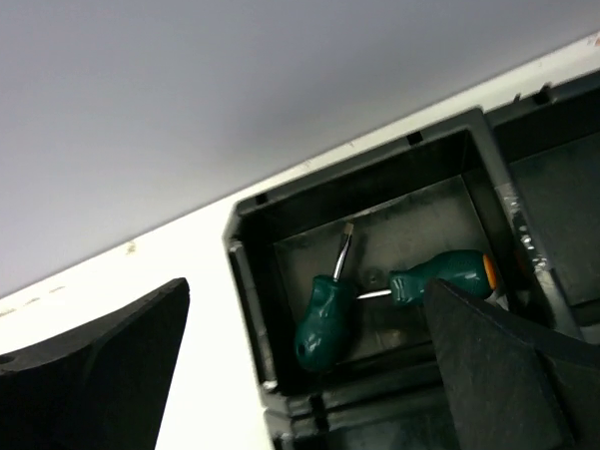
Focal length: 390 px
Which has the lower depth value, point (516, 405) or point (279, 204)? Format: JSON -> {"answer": "point (516, 405)"}
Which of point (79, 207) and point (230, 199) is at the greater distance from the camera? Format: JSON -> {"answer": "point (230, 199)"}
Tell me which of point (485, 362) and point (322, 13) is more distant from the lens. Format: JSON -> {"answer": "point (322, 13)"}
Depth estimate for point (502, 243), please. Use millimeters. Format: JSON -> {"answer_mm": 208}
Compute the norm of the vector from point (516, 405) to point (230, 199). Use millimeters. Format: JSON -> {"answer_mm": 266}
